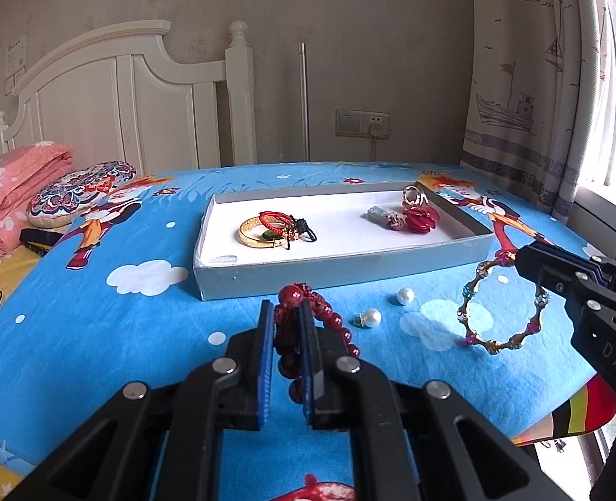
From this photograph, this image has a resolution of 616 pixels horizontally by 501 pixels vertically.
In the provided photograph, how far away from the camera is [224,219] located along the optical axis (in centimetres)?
34.1

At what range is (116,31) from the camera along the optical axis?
65.0 centimetres

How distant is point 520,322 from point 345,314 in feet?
0.52

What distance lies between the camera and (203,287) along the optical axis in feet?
0.73

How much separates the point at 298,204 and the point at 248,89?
2.085 ft

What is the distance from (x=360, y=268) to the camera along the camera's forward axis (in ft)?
0.80

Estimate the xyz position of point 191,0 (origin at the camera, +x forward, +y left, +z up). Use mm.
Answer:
(678, 389, 874)

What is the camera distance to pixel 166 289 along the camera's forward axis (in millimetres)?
242

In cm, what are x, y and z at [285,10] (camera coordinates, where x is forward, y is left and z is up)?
(70.8, 5.5, 77.4)

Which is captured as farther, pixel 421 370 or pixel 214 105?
pixel 214 105

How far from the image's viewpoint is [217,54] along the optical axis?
2.584 ft

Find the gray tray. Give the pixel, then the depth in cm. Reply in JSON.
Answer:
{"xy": [335, 271], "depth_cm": 23.9}

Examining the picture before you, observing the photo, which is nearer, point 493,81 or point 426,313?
point 426,313

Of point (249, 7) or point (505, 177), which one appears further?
point (249, 7)

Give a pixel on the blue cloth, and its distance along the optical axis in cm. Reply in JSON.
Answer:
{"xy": [97, 329], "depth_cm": 18.9}

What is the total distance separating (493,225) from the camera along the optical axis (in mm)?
362

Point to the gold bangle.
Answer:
(259, 236)

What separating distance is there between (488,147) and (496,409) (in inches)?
26.50

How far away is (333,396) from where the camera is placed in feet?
0.22

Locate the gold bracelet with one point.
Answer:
(502, 305)

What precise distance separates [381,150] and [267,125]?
0.40 m
